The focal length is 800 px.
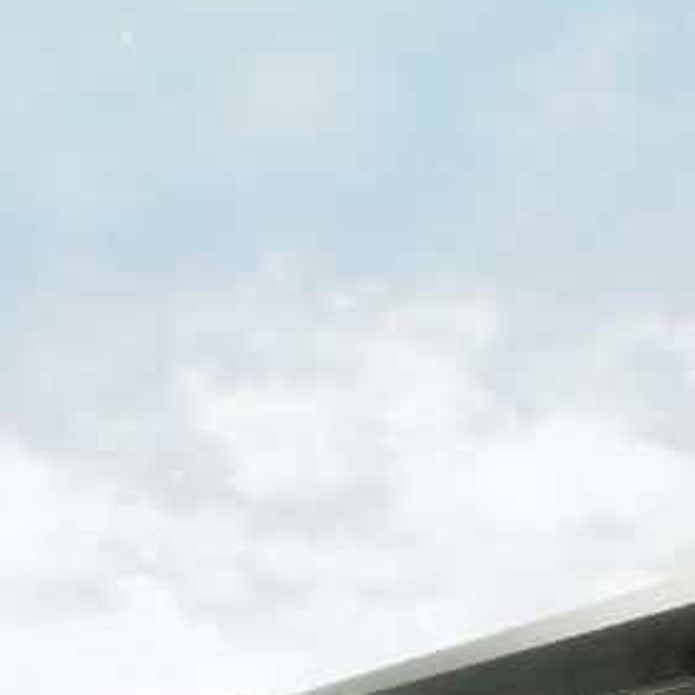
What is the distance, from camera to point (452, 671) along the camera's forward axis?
7541 mm

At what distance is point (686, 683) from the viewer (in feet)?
14.5

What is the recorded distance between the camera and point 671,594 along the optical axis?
6650 millimetres

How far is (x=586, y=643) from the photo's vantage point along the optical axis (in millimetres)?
6628

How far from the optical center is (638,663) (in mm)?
5975

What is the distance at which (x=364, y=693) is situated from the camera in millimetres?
8472

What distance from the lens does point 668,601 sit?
21.8 ft

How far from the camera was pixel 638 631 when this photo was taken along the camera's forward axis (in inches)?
251
